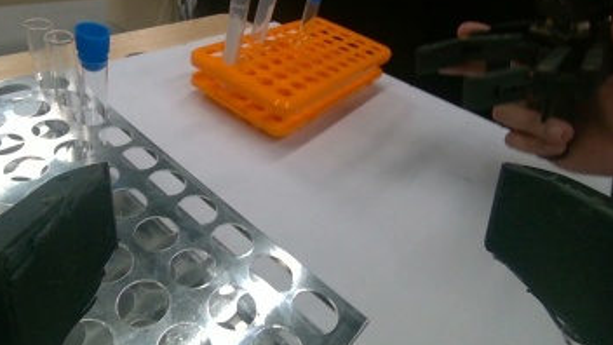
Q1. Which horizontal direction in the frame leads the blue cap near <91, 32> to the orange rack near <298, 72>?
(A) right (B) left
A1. A

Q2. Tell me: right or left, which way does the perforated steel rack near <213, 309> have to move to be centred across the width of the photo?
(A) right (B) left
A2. A

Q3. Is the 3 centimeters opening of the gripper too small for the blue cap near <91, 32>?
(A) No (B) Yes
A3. A

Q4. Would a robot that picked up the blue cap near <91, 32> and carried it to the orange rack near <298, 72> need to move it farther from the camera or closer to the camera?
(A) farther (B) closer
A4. A

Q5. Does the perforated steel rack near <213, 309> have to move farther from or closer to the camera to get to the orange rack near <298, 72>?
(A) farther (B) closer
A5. A

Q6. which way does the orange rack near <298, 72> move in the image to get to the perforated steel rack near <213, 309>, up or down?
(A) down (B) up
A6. A

